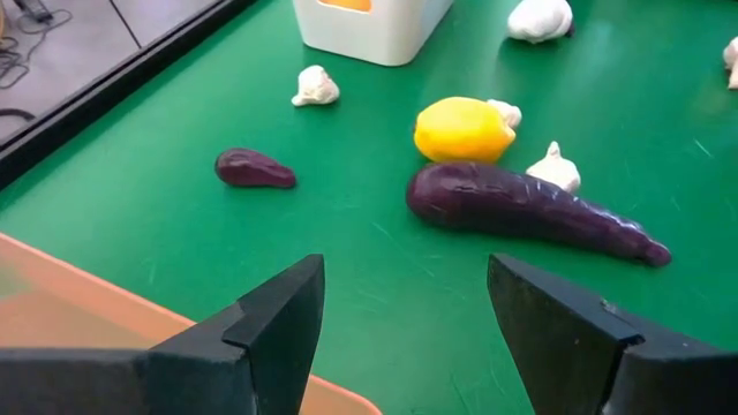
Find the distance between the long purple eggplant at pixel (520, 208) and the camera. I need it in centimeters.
23.0 centimeters
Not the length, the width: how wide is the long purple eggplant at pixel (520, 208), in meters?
0.038 meters
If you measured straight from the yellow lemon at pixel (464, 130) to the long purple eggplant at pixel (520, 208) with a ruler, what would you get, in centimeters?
6.9 centimeters
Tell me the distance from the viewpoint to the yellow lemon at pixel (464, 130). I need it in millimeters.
262 millimeters
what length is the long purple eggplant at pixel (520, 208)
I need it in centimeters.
15.0 centimeters
